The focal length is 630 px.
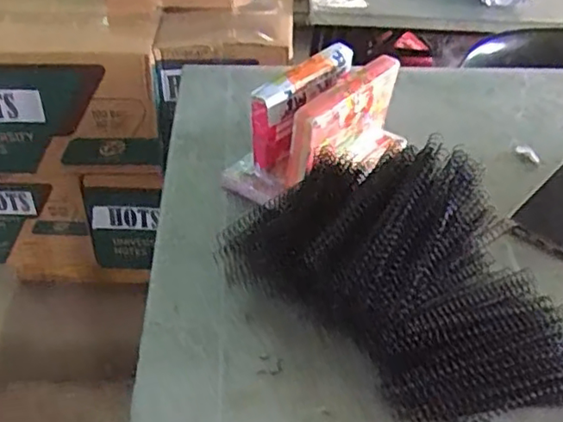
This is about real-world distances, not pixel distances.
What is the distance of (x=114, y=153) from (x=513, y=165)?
3.217 feet

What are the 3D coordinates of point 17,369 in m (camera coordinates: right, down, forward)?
(-0.730, 0.438, 1.694)

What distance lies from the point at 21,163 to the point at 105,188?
206 mm

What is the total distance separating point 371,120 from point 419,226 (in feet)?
0.750

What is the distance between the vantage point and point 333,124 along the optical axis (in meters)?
0.616

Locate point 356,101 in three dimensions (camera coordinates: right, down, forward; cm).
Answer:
(7.5, -11.1, 63.6)

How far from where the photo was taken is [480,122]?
2.734 ft

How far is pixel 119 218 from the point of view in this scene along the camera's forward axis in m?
1.546

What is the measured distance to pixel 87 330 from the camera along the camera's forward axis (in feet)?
5.287

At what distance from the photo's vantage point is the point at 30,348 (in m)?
1.691

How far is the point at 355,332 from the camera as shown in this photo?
1.640 ft

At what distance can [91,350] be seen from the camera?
1602mm

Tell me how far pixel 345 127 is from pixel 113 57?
0.836m

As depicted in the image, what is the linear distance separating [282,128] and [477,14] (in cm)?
103.9

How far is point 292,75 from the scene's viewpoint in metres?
0.670

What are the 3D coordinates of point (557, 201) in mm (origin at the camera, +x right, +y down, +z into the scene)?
(296, -11, 686)

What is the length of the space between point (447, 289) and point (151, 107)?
1.003 m

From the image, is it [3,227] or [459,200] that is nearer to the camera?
[459,200]

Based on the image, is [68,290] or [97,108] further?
[68,290]

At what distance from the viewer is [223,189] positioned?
0.716 metres

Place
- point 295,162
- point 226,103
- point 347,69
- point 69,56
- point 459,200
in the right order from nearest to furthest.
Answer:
point 459,200 < point 295,162 < point 347,69 < point 226,103 < point 69,56

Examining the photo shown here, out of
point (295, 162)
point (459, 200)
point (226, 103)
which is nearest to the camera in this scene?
point (459, 200)
